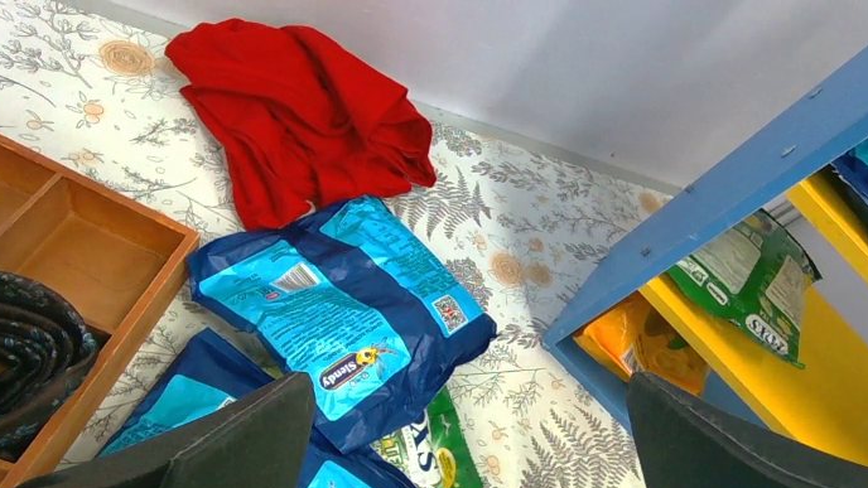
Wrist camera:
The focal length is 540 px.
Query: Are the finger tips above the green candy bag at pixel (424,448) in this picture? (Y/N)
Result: Y.
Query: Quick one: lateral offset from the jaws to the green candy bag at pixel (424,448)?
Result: Left 4.0 centimetres.
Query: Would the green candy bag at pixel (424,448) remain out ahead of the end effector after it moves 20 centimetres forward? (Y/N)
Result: N.
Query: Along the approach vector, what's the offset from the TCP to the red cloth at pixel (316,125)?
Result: About 33.6 centimetres.
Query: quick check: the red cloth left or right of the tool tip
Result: Left.
